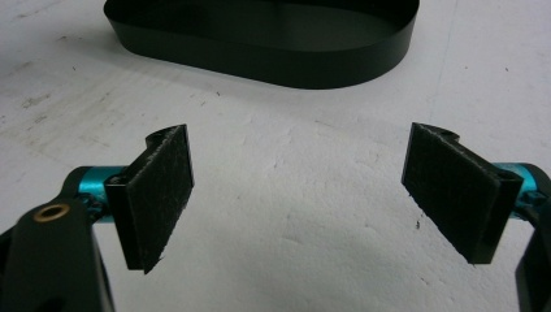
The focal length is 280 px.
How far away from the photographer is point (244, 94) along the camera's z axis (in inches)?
8.18

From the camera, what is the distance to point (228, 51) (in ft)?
0.680

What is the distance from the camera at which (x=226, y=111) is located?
19.7 cm

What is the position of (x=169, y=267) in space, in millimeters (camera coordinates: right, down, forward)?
(-48, 51, 129)

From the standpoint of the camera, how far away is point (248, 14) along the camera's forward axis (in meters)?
0.291

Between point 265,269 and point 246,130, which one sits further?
point 246,130

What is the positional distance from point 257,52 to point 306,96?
0.045m

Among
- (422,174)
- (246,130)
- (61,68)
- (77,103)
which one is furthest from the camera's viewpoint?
(61,68)

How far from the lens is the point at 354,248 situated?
4.96 inches

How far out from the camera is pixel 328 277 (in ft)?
0.391

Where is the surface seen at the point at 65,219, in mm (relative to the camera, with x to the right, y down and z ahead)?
(-45, 14, 61)

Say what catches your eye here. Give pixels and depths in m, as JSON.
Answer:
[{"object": "tray", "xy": [260, 59], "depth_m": 0.200}]

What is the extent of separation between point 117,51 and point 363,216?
272mm

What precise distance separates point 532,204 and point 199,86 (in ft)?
0.673

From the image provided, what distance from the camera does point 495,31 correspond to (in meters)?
0.229

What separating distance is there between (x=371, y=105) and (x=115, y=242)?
167 millimetres

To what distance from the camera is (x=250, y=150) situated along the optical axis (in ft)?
0.561

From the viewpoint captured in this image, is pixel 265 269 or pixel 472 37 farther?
pixel 472 37
